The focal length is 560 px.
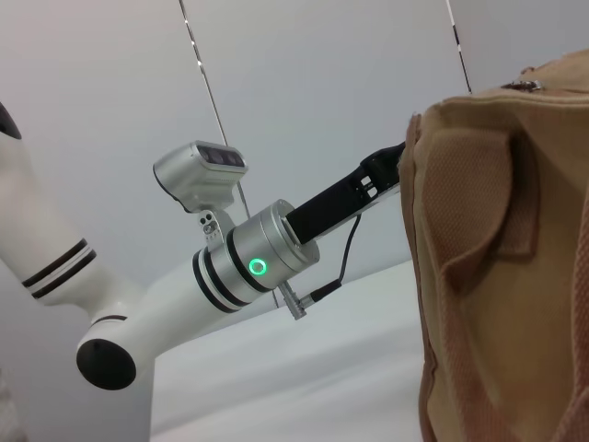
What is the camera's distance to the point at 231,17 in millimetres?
832

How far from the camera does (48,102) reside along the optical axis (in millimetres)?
818

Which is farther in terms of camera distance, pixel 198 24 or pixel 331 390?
pixel 198 24

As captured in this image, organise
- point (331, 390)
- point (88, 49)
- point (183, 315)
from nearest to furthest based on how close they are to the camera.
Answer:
point (183, 315) → point (331, 390) → point (88, 49)

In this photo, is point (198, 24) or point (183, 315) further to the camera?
point (198, 24)

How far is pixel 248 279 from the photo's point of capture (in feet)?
1.612

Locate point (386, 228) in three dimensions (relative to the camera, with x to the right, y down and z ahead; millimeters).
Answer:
(141, 11, 916)

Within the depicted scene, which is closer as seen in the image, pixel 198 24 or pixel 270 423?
pixel 270 423

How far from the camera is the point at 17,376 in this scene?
2.829 ft

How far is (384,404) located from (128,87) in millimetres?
576

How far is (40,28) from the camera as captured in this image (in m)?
0.798

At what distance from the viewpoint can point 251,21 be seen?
2.746 ft

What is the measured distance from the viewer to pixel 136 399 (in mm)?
894

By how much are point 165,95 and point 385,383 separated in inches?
20.63

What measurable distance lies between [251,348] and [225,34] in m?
0.464

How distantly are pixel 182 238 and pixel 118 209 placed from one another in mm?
105

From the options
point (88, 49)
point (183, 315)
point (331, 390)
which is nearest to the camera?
point (183, 315)

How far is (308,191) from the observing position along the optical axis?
35.00 inches

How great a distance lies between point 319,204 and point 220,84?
43.4cm

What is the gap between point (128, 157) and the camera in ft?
2.765

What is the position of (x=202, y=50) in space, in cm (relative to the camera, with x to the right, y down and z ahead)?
(-14.5, -25.6, 83.3)

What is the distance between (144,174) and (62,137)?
0.126 metres

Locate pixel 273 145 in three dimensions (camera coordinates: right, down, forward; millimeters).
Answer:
(-42, -119, 870)
